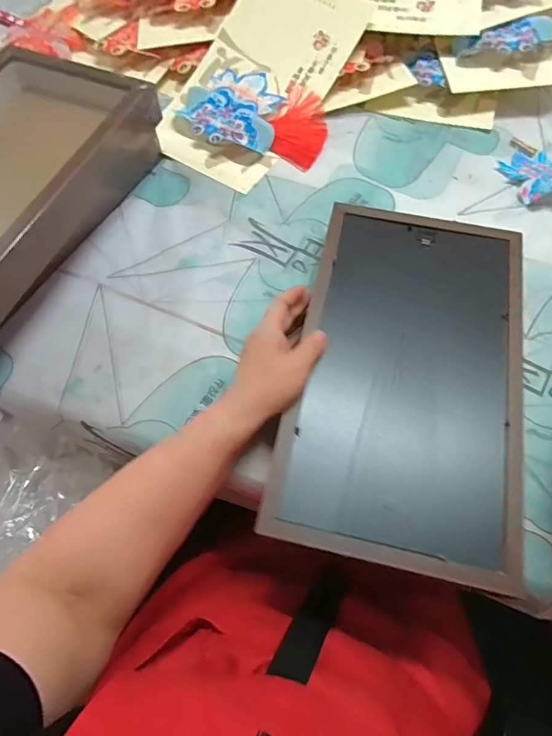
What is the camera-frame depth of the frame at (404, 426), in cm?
40.5
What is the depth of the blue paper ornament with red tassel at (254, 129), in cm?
58.8
